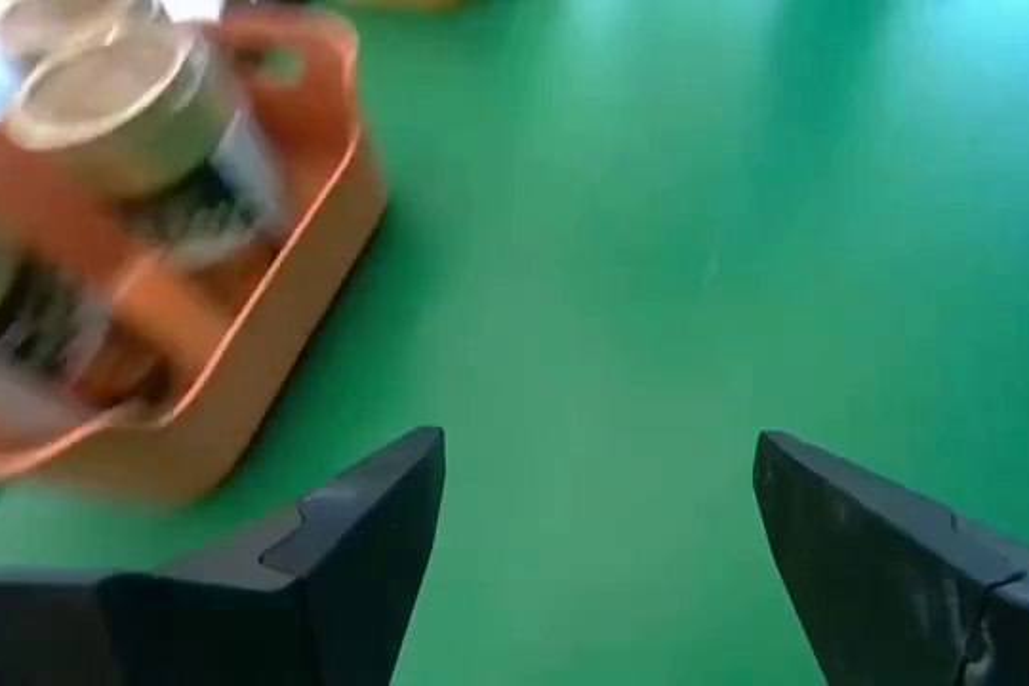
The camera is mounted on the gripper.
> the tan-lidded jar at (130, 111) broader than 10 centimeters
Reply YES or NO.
NO
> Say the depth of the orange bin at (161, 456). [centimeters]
Along the camera's viewing axis, the orange bin at (161, 456) is 20.4 centimeters out.
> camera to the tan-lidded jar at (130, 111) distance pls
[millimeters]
Relative to the camera, the tan-lidded jar at (130, 111) sits at a depth of 178 millimeters.
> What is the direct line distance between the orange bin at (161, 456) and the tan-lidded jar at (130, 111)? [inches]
The vector from the orange bin at (161, 456) to the tan-lidded jar at (130, 111) has a length of 4.3 inches.
